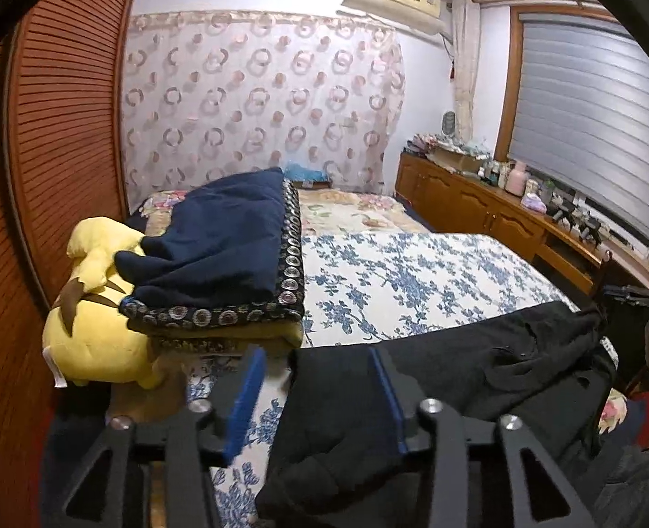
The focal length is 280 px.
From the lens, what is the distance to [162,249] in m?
0.239

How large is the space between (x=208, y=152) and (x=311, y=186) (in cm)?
82.3

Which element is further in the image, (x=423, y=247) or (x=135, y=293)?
(x=423, y=247)

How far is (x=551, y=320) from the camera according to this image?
319 millimetres

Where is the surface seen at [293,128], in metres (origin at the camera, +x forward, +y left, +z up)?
(1.950, 0.234, 1.044)

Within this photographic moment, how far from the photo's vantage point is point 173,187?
1857 mm

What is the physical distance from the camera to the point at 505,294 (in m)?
0.407

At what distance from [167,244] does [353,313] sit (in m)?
0.220

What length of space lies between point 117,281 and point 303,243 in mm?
366

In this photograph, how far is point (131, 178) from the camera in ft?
5.559

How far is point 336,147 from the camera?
2.109 meters

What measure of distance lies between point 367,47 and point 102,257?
228.7cm

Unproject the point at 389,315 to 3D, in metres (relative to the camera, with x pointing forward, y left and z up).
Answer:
(0.329, -0.080, -0.063)

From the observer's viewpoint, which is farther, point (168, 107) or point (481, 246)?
point (168, 107)

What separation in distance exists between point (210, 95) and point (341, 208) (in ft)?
4.256

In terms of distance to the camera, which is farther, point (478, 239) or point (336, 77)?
point (336, 77)

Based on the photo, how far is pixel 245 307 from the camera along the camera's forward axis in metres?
0.217

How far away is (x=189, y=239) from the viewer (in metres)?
0.265

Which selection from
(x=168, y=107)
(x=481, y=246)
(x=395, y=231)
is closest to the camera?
(x=481, y=246)

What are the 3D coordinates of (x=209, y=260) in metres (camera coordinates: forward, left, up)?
(0.229, 0.100, 0.004)

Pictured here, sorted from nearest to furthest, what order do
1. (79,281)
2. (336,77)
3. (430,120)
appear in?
(79,281)
(336,77)
(430,120)

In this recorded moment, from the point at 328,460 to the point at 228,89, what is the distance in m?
2.145

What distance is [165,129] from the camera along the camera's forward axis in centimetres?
161.6
